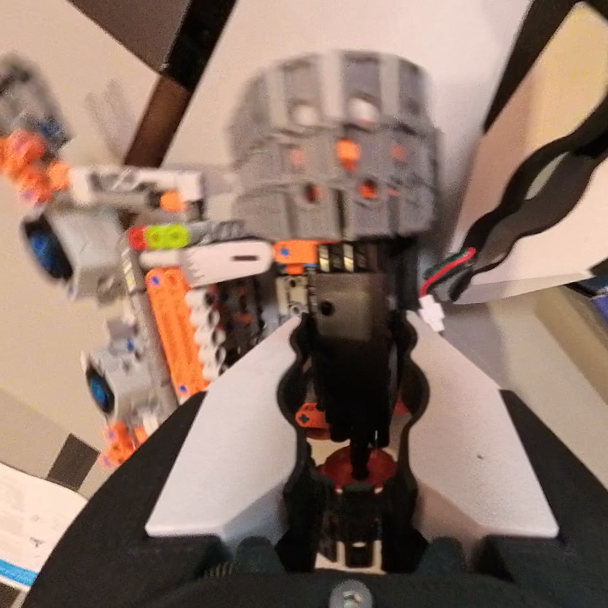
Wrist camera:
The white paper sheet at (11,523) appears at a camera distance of 0.590 m.
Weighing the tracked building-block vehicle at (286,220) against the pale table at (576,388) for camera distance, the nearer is the tracked building-block vehicle.
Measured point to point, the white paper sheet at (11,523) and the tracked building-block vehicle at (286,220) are 0.756 m apart.
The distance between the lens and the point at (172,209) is 0.175 m.
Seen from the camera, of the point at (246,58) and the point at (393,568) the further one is the point at (246,58).
